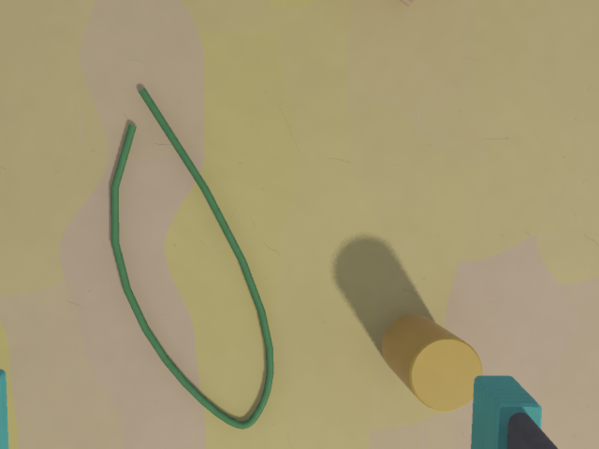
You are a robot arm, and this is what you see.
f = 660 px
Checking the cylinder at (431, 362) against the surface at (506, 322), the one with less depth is the cylinder at (431, 362).
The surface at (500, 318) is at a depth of 346 millimetres.
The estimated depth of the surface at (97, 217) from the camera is 321 millimetres.
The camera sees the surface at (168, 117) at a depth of 322 millimetres.
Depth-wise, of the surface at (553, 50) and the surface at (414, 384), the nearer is the surface at (414, 384).
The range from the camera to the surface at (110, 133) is 320 millimetres.
